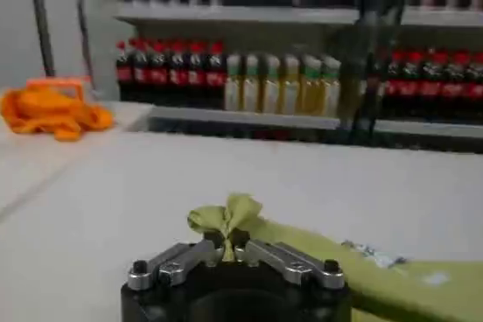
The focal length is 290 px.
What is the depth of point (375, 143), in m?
1.25
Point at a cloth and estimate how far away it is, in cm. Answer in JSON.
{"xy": [38, 109], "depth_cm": 64.1}
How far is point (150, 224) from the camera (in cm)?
33.2
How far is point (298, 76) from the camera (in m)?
1.07
